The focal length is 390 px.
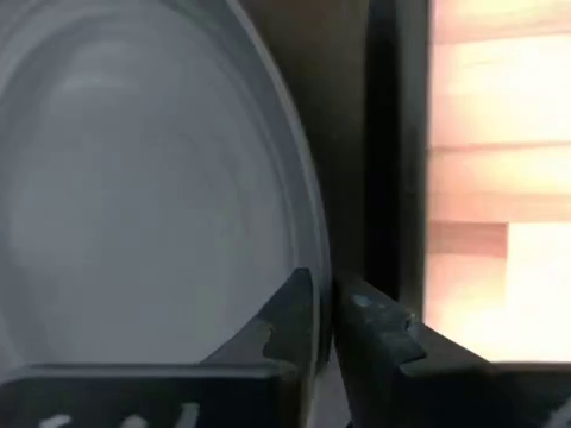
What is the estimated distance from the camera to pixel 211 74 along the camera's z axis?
0.149 metres

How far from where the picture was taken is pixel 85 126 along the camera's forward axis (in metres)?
0.167

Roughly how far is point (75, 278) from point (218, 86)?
0.108 metres

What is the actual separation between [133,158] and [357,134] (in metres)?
0.092

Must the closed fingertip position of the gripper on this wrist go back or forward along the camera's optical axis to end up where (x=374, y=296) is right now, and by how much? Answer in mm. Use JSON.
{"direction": "back", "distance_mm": 24}

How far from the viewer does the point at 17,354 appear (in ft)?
0.605

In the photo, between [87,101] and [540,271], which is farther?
[87,101]

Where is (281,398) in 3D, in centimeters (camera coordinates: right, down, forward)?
(0.0, 1.8, 3.8)

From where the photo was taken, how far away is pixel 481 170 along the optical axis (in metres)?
0.141

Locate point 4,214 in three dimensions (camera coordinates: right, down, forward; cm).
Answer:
(-13.5, 0.0, 18.4)

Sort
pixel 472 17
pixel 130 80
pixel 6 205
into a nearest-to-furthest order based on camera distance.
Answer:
1. pixel 472 17
2. pixel 130 80
3. pixel 6 205

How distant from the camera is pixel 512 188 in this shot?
138 millimetres

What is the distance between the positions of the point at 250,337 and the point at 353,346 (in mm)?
29

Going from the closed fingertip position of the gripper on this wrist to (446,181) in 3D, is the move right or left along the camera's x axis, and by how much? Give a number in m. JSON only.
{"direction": "right", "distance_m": 0.049}

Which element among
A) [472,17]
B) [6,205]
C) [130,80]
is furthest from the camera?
[6,205]

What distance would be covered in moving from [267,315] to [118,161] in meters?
0.120

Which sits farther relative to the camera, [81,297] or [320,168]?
[81,297]

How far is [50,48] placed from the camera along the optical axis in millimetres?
167

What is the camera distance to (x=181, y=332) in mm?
158

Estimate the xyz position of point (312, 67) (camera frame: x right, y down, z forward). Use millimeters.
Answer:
(11, -57, 150)

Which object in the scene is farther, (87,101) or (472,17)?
(87,101)

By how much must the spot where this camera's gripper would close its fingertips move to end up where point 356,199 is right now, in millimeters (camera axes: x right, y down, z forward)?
(16, -25, 40)

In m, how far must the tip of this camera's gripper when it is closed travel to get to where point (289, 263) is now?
0.036

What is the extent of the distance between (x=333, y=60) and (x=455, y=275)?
3.76 inches

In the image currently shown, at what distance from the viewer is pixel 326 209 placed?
0.501 feet

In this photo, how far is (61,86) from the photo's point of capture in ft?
0.553

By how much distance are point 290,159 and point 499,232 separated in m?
0.082
